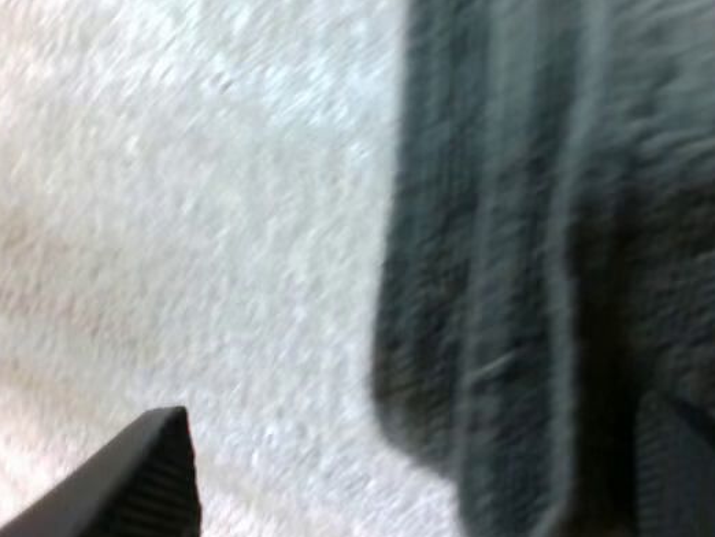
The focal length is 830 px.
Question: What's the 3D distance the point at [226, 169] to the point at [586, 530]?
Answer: 11.9 cm

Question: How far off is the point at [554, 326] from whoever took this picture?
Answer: 15.9 cm

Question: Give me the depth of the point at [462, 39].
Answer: 15.8 cm

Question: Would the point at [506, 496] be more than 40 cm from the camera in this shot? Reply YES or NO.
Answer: NO

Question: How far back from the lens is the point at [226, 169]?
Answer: 21.1 cm

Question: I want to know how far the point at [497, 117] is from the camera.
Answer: 15.5 cm

